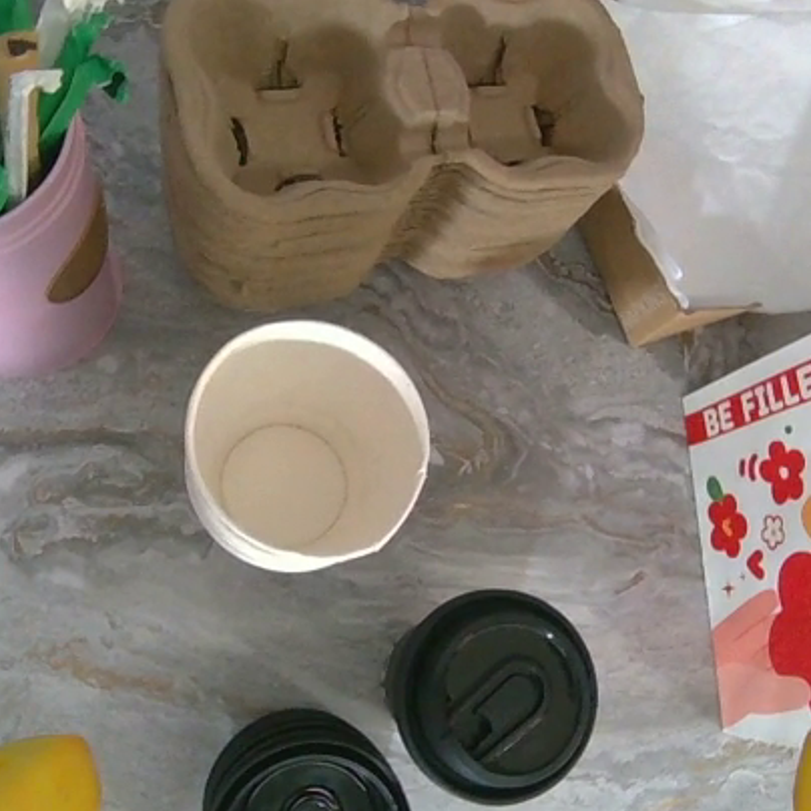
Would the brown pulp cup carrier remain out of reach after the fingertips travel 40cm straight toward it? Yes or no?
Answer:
No
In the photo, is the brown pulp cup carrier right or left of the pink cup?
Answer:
Right
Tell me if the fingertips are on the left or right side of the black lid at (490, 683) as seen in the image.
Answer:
Left
